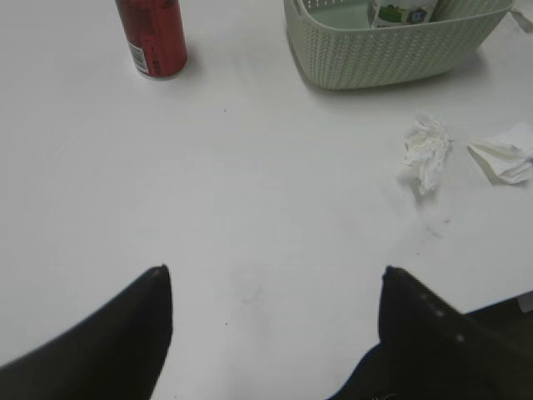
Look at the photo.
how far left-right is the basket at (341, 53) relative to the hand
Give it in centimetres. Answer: 6.4 centimetres to the right
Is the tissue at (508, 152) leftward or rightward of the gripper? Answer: Right
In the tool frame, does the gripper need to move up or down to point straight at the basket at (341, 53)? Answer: Up
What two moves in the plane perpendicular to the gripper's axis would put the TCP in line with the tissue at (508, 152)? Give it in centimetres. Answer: 22.6 centimetres to the right and 3.8 centimetres down
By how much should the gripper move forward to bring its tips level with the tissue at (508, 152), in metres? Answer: 0.280 metres
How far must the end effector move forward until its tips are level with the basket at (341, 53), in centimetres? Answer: 28.9 centimetres
